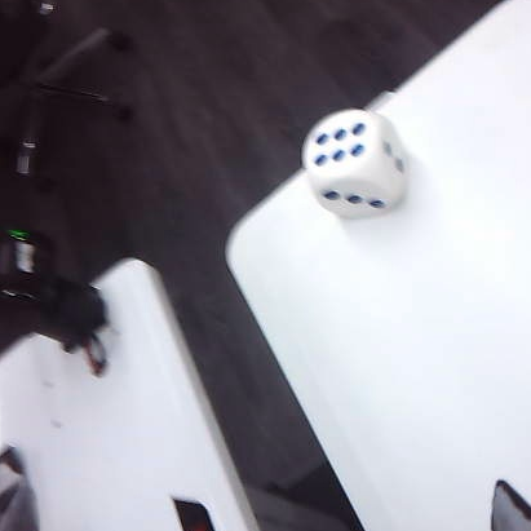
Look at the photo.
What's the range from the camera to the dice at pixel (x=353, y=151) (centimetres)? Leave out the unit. 56.6
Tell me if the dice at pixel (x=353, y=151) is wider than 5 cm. yes
